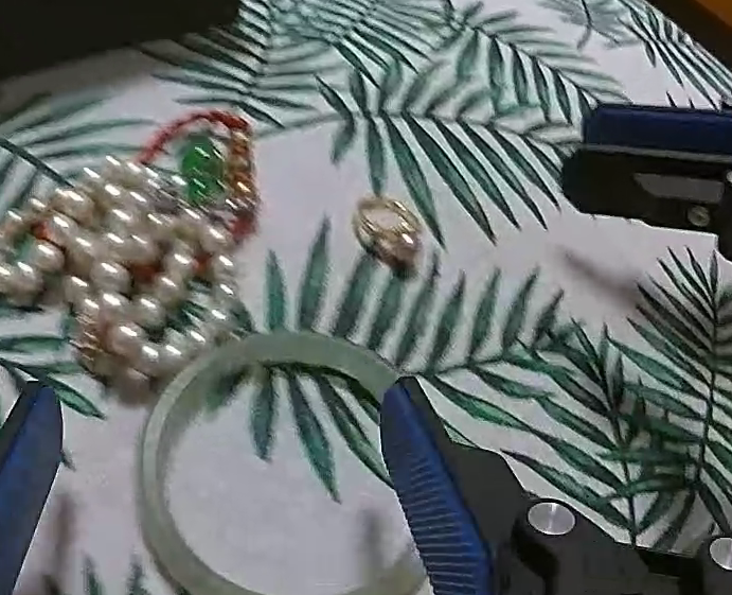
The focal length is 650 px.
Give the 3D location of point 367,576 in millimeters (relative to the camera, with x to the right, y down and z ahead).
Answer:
(3, 62, 136)

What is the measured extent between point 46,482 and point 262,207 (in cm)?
10.9

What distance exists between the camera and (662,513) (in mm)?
163

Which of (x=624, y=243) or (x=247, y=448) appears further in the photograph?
(x=624, y=243)

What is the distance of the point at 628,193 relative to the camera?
0.157 meters

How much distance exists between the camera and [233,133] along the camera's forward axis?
0.196 metres

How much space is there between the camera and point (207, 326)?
15.7 cm

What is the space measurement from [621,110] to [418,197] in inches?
2.76

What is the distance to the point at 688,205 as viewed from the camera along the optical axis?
0.466 ft

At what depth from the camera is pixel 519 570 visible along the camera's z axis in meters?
0.079

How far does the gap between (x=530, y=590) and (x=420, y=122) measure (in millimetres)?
183

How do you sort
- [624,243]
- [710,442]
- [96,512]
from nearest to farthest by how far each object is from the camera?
[96,512], [710,442], [624,243]

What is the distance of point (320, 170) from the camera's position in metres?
0.204

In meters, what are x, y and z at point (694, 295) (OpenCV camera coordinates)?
(0.120, 0.002, 0.215)

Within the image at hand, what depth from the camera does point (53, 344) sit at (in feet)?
0.481

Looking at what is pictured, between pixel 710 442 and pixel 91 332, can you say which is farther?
pixel 710 442

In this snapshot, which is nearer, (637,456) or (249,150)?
(637,456)

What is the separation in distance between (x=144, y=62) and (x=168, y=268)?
4.00 inches

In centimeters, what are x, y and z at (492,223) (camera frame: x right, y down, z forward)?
(4.1, -2.3, 20.8)

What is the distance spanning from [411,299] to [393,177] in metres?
0.047

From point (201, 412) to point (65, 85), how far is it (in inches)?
5.13

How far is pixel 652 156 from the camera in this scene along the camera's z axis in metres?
0.152

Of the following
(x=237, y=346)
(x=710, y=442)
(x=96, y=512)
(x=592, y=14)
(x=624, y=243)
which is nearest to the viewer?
(x=96, y=512)
